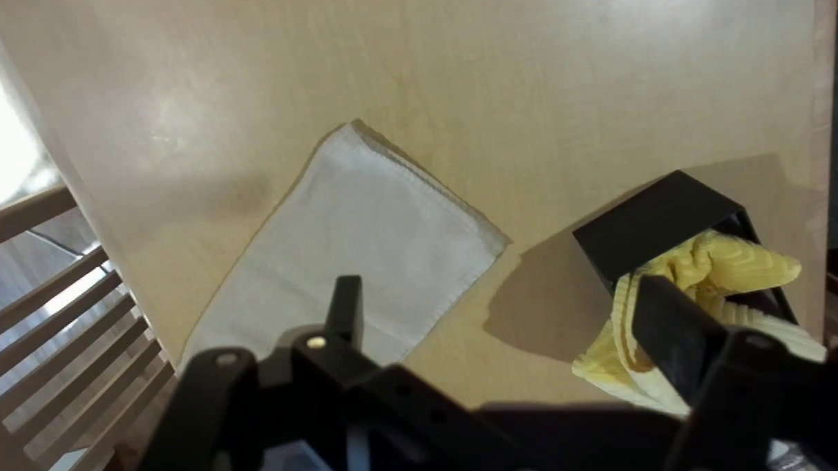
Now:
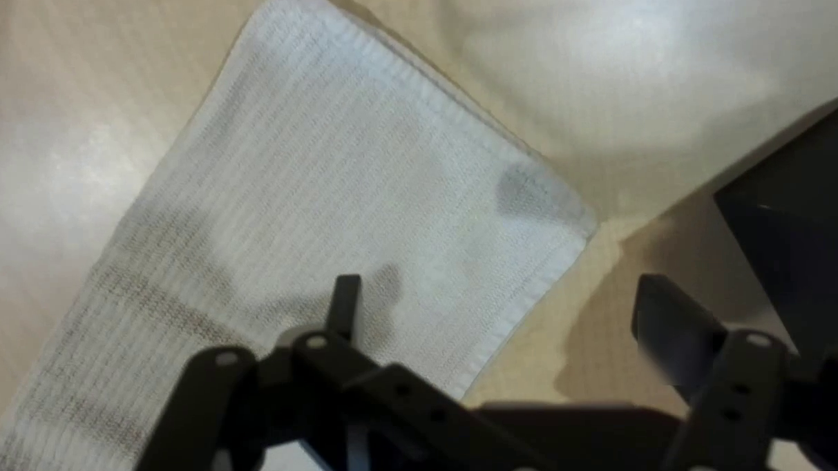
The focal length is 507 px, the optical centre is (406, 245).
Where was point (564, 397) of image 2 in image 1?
[488, 333]
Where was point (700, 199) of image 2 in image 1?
[565, 234]
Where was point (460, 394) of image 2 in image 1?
[428, 330]
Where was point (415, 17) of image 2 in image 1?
[407, 139]
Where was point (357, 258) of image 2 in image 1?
[375, 259]
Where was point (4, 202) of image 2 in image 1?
[196, 225]
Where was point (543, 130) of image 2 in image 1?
[477, 196]
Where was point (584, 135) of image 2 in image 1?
[499, 199]
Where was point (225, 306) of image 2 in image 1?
[307, 279]
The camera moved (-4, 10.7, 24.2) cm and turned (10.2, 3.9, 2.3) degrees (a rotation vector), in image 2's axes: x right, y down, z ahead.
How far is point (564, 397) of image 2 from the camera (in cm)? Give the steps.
Match in image 1: (488, 333)
Lens distortion: small
Corrected for the turn = (488, 333) rotated by (-10.2, -3.9, -2.3) degrees = (461, 426)
Shift in x = 461 - 564 = -103 px
Pixels from centre = 461 - 406 = 55 px
Depth = (focal length * move right - pixels from centre * move ahead) / shift = (507 * (-4) - 55 * 24.2) / (-103) = (-2028 - 1331) / (-103) = -3359 / (-103) = 32.6 cm
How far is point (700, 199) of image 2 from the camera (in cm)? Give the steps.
Match in image 1: (565, 234)
Lens distortion: small
Corrected for the turn = (565, 234) rotated by (-10.2, -3.9, -2.3) degrees = (531, 319)
Shift in x = 531 - 700 = -169 px
Pixels from centre = 531 - 406 = 125 px
Depth = (focal length * move right - pixels from centre * move ahead) / shift = (507 * (-4) - 125 * 24.2) / (-169) = (-2028 - 3025) / (-169) = -5053 / (-169) = 29.9 cm
